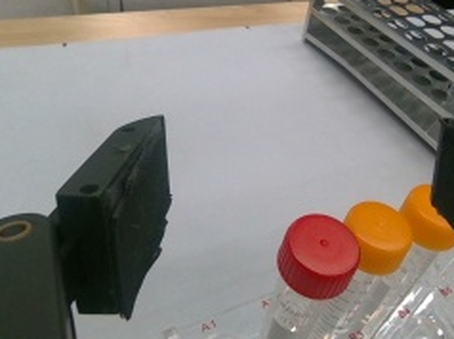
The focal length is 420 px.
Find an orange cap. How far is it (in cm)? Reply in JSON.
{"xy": [378, 227], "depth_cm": 12.3}
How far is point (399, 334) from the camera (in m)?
0.16
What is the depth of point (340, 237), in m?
0.11
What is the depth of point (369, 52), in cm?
39.2
